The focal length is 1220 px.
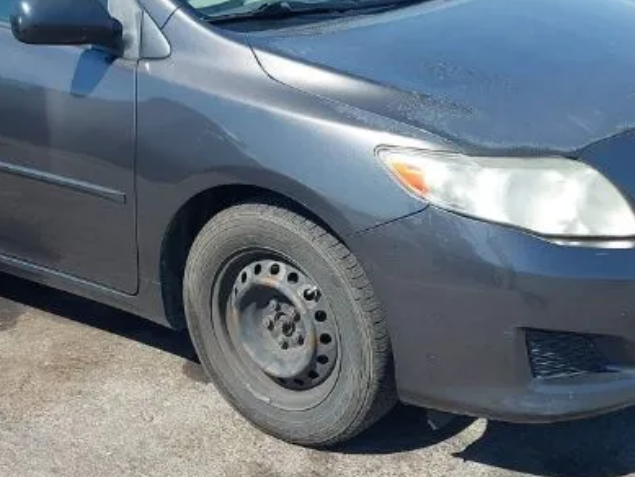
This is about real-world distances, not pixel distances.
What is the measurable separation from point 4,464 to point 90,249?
716 millimetres

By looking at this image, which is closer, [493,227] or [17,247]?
[493,227]

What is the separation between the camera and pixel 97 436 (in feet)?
12.1

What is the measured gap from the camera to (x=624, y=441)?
3503 mm

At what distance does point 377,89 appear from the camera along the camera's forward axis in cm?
322

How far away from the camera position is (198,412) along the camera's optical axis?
3798 mm

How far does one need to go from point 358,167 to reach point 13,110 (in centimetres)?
134

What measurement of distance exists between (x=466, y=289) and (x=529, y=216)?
0.24 m

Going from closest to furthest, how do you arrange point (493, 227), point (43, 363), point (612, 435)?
point (493, 227), point (612, 435), point (43, 363)

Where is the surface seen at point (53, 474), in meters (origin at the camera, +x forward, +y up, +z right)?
(3.48, -0.67, -0.75)

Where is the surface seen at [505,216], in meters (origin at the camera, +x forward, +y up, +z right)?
(3.00, 0.06, 0.46)

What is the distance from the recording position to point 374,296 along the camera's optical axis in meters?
3.17

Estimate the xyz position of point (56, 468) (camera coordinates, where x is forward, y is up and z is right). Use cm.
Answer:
(352, -66, -75)

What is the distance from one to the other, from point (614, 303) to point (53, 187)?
1.81 meters

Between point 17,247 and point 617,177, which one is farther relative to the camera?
point 17,247

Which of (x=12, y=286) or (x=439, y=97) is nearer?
(x=439, y=97)

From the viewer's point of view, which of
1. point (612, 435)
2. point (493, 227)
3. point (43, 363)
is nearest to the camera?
point (493, 227)

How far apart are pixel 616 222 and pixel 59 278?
1.88 meters

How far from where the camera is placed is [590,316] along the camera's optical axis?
301 centimetres

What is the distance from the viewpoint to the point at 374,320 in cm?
319

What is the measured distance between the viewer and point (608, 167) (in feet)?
10.0

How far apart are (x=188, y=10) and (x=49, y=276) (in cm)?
106

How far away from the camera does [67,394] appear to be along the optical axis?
3962mm
